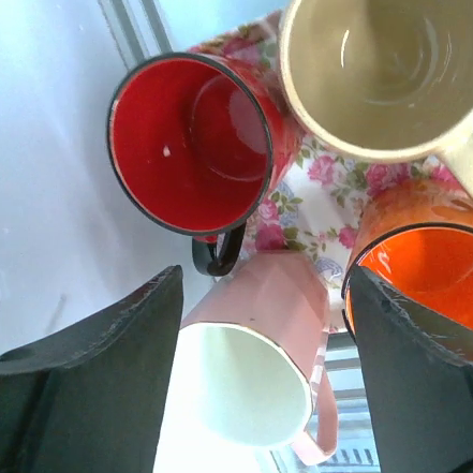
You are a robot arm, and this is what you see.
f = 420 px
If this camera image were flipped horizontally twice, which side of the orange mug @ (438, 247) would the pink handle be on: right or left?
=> left
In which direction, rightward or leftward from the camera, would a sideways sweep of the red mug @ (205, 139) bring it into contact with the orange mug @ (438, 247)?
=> rightward
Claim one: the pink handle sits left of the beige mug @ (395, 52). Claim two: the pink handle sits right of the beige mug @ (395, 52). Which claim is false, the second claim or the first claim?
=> the second claim
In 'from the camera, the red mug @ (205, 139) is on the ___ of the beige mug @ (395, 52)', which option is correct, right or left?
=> left
